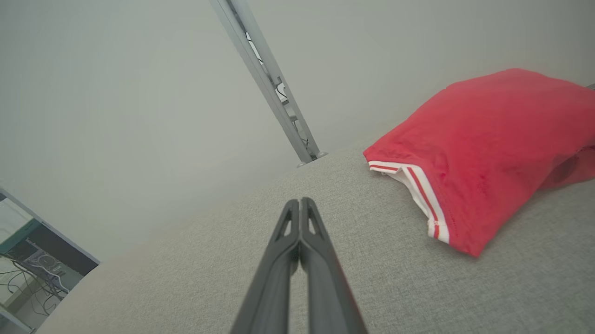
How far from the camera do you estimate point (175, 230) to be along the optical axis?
477mm

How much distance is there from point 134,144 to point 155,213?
26.2cm

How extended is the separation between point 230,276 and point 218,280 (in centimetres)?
1.9

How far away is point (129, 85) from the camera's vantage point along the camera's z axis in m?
0.61

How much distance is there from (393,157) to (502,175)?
10.9 cm

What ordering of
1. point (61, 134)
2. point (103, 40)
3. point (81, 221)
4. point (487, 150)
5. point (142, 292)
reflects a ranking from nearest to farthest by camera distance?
1. point (487, 150)
2. point (142, 292)
3. point (103, 40)
4. point (61, 134)
5. point (81, 221)

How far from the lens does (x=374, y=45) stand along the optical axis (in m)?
0.58

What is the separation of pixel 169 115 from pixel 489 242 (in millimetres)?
748

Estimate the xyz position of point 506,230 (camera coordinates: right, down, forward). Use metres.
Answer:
(0.163, 0.035, 0.174)

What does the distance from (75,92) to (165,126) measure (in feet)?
0.82

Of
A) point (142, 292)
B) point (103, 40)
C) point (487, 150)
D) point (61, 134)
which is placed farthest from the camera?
point (61, 134)

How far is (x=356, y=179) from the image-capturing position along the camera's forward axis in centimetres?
31.2

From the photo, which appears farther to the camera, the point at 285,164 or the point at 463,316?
the point at 285,164

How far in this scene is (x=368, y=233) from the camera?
229 millimetres

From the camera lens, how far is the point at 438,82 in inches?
24.64

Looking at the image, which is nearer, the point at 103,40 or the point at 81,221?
the point at 103,40

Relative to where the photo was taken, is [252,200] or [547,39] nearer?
[252,200]

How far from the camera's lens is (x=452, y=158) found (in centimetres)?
19.9

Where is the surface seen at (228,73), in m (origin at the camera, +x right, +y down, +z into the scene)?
(-0.186, -0.300, 0.607)

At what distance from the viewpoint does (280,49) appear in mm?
587

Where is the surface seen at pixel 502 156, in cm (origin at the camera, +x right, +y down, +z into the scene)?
(16.3, -2.3, 17.8)

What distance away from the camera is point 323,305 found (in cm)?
5.9

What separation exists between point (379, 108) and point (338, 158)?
0.36m
